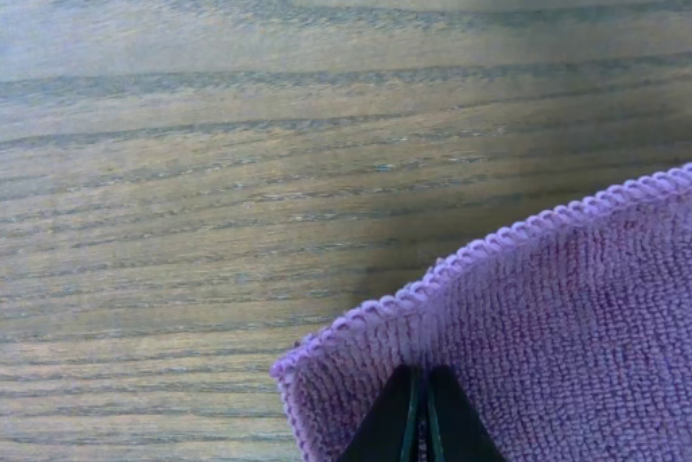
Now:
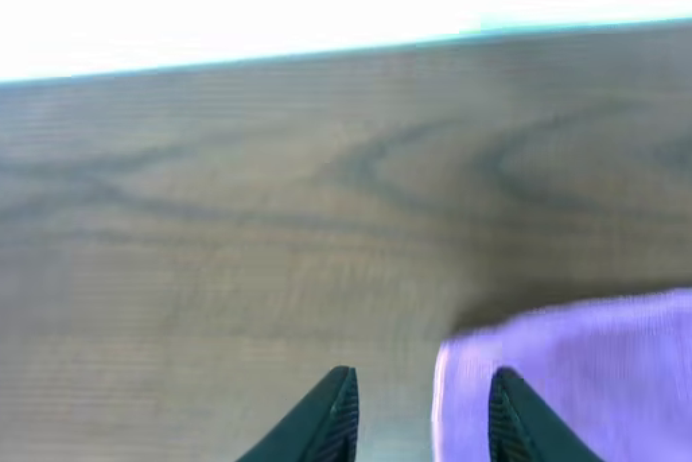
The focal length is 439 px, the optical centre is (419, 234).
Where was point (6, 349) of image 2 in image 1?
out of view
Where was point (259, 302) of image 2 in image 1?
[12, 255]
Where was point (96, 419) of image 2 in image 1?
out of view
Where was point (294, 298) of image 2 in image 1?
[75, 239]
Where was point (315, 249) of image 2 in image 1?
[110, 134]
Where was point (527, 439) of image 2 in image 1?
on the gripper
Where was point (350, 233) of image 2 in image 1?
[175, 89]
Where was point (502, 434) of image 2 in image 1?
on the gripper
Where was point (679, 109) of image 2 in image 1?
out of view
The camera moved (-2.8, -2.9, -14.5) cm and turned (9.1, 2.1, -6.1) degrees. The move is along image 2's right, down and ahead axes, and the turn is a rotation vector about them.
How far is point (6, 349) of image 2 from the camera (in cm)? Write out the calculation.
Match in image 1: out of view, so can't triangulate
Depth by eye: about 28.1 cm
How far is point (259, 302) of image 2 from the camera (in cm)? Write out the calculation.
Match in image 1: (12, 255)
Lens distortion: small
Without the rotation = (12, 255) rotated by (-9.1, -2.1, 6.1) degrees = (-28, 281)
Disparity in x = -28 - 259 = -287 px
Pixels from centre = -28 - 419 = -447 px
Depth = (focal length * move right - pixels from centre * move ahead) / disparity = (439 * (-2.8) - (-447) * (-14.5)) / (-287) = (-1229.2 - 6481.5) / (-287) = -7710.7 / (-287) = 26.9 cm
